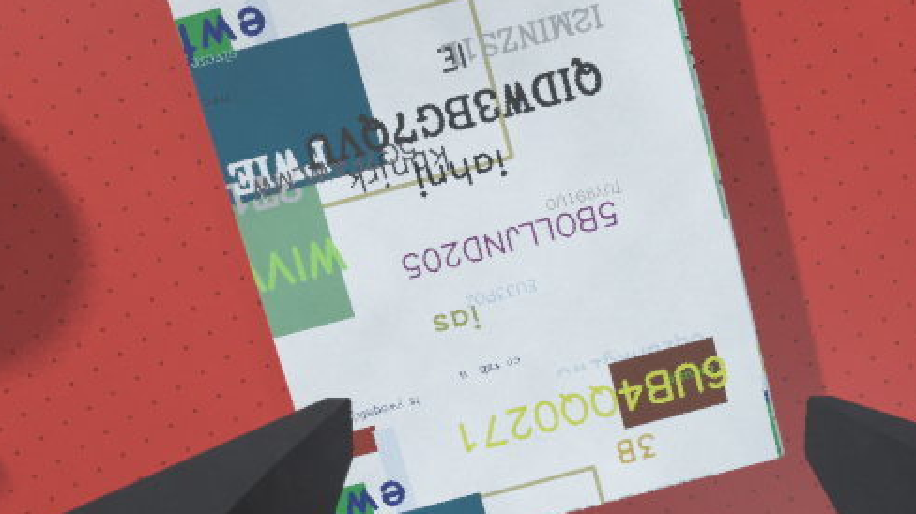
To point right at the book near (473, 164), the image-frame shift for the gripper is up.
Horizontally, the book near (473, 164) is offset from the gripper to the left.
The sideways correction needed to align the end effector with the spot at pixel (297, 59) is 74 millimeters left.
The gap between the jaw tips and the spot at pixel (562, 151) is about 93 millimeters.
